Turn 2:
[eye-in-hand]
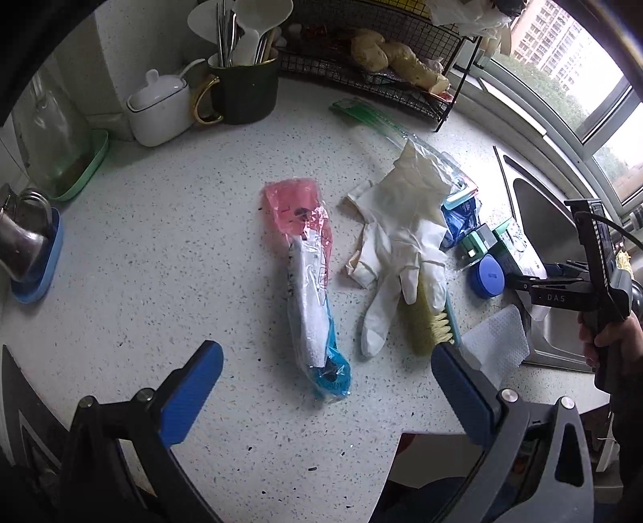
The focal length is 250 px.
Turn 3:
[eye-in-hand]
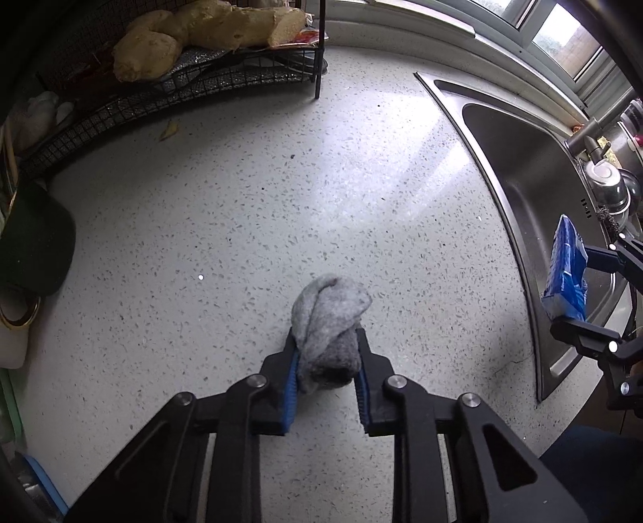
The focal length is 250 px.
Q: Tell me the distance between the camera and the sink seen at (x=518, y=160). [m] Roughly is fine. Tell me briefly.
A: Close to 0.40 meters.
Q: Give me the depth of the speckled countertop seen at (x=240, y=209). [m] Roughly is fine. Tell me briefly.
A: Looks like 0.16 meters.
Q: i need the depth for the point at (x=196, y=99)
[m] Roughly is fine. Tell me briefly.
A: About 0.18 meters from the camera.
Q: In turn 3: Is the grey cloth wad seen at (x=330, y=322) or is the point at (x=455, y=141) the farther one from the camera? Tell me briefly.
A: The point at (x=455, y=141), by depth.
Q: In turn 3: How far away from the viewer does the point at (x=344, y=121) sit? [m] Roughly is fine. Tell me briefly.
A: 0.19 meters.
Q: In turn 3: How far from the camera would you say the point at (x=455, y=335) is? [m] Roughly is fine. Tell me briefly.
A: Roughly 0.15 meters.
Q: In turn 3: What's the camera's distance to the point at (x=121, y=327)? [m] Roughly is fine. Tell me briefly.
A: It's 0.13 meters away.
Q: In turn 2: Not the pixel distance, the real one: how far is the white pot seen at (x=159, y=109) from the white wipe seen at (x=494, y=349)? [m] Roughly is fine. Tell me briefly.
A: About 0.46 meters apart.
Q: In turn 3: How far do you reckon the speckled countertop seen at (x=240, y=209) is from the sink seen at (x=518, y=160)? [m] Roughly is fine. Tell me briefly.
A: Just about 0.60 meters.
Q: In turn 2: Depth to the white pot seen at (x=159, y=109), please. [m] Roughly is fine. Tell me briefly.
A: 0.18 meters or so.
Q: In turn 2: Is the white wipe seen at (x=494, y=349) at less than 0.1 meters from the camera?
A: No.
